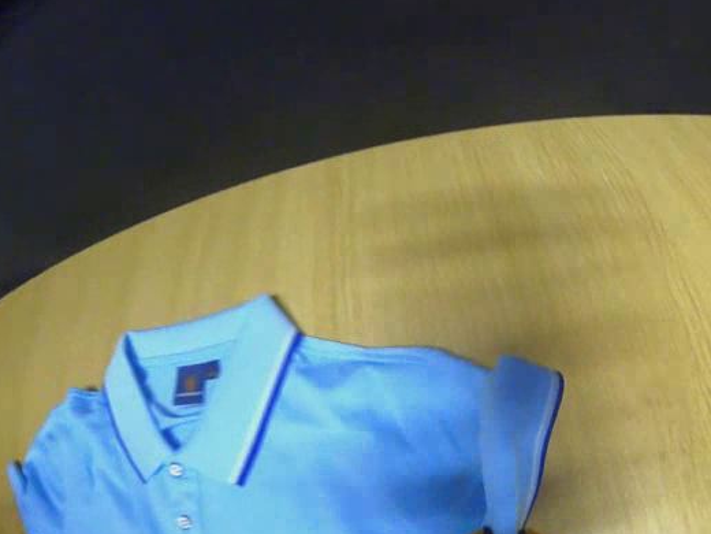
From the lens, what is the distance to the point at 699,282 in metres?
0.219

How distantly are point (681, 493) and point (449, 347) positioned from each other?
16.2 centimetres

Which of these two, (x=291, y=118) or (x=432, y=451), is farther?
(x=291, y=118)

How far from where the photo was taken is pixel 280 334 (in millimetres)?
278

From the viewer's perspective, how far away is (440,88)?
32.8 cm

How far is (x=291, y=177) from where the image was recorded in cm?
40.1

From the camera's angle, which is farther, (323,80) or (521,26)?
(323,80)

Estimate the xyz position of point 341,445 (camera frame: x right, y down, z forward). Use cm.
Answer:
(-1.3, 10.9, 22.5)

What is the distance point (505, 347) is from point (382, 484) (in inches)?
4.41

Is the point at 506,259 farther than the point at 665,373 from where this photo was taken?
Yes

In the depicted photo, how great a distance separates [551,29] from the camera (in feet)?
0.863

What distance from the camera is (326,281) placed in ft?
1.013

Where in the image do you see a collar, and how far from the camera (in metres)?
[220, 381], 0.275 metres

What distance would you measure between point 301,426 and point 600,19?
0.376 m

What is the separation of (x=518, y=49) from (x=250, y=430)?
1.147 feet

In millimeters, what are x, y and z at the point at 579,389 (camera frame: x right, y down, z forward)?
(118, 73, 203)

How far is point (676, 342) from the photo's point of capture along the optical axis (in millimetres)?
199

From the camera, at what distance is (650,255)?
0.244 meters

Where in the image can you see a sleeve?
(514, 442)
